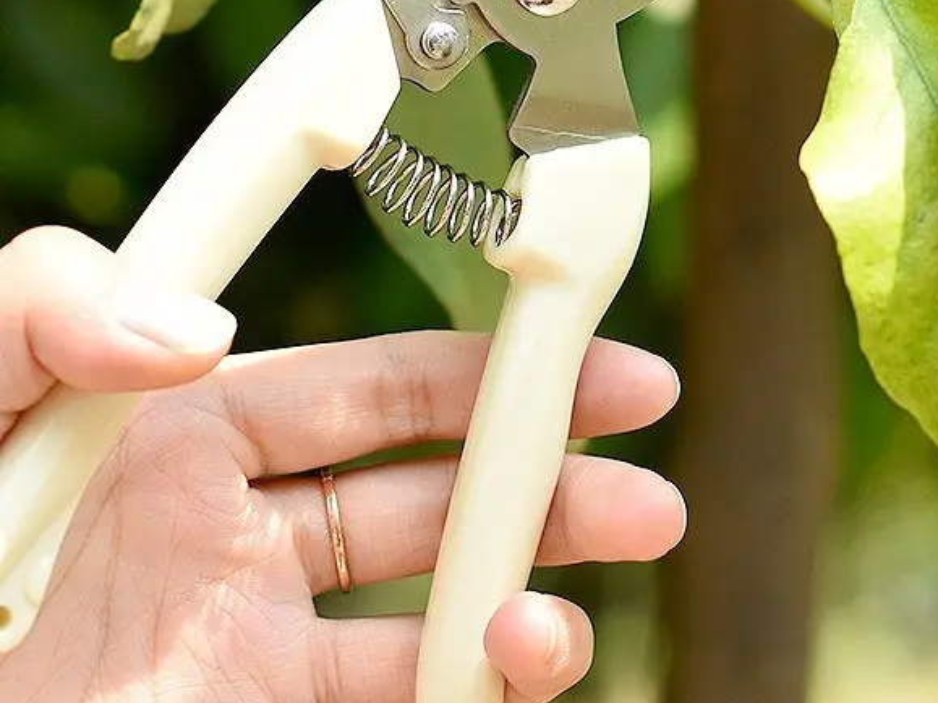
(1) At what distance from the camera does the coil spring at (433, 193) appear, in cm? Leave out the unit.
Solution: 39.7
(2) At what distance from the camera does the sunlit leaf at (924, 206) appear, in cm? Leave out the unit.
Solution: 34.1
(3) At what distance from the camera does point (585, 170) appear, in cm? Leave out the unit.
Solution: 39.2
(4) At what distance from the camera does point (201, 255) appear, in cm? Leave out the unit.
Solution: 36.4
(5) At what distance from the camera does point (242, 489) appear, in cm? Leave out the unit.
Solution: 43.8
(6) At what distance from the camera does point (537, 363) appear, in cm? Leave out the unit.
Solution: 38.8
